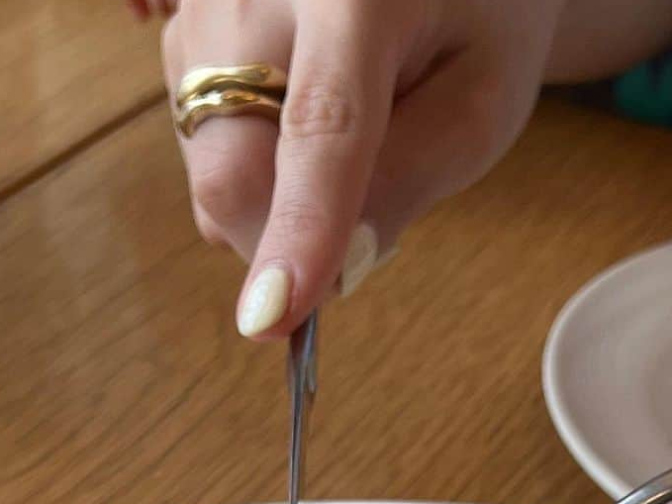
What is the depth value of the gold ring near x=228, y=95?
Approx. 452 millimetres
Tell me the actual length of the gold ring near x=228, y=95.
Approx. 23 millimetres
